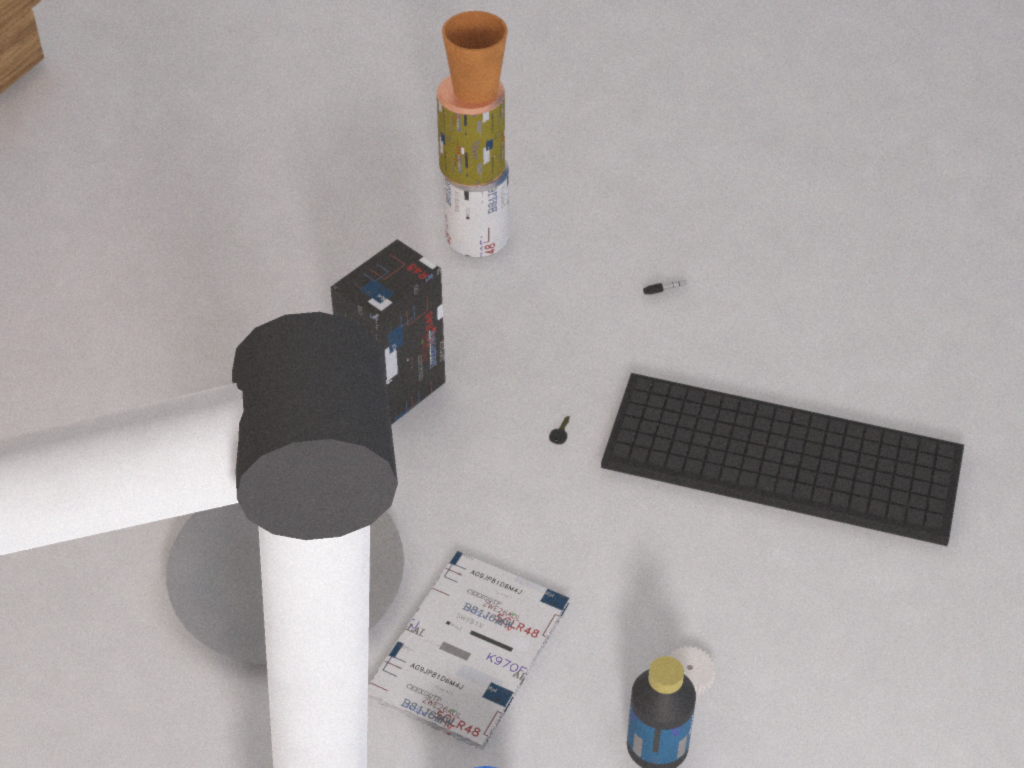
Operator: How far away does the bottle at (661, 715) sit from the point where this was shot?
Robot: 1.54 metres.
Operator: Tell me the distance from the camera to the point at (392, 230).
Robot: 2.08 metres.
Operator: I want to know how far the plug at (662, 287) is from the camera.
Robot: 2.01 metres.
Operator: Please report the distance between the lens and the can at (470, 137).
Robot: 1.91 metres.
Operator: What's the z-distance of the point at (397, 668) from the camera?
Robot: 1.67 metres.
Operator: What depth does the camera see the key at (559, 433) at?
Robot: 1.87 metres.
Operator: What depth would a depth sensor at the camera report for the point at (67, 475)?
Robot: 1.06 metres.
